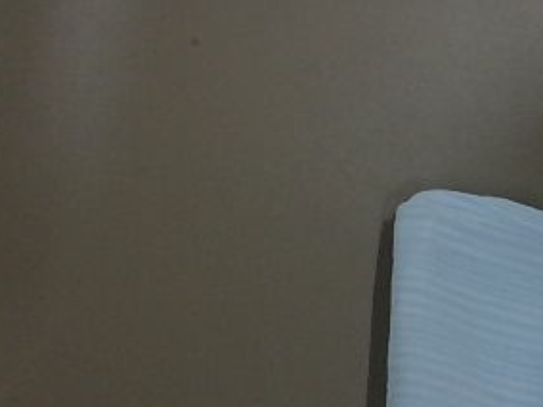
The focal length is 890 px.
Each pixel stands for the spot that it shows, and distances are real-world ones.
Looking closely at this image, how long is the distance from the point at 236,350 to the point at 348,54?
6.13 inches

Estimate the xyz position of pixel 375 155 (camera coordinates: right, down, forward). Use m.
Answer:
(0.048, -0.022, 0.408)

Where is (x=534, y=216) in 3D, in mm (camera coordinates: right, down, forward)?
(124, 6, 410)

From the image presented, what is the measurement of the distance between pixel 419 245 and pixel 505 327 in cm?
5.3

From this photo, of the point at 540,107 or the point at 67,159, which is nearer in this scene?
the point at 67,159

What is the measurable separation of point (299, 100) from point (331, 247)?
72mm

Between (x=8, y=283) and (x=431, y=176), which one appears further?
(x=431, y=176)

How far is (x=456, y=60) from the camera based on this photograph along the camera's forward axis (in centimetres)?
44.2

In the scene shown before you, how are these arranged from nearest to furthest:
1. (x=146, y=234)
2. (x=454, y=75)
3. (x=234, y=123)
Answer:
(x=146, y=234) → (x=234, y=123) → (x=454, y=75)

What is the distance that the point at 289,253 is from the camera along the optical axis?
0.378m

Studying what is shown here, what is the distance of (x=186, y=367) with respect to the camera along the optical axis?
0.348m

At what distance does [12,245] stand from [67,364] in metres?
0.050

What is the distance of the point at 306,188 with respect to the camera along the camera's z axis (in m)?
0.392

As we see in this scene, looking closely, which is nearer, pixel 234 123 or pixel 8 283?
pixel 8 283

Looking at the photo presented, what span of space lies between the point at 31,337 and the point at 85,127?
0.294 feet

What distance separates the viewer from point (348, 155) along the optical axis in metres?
0.404

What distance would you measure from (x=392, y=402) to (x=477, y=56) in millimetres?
185

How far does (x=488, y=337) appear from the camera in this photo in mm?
386

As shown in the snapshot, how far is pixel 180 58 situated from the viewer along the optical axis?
0.400 metres

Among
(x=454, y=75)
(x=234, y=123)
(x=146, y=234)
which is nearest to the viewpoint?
(x=146, y=234)

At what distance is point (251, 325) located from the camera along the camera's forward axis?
1.186ft

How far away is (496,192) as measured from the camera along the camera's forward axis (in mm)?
417

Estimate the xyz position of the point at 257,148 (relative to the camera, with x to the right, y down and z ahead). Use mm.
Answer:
(-6, -24, 393)
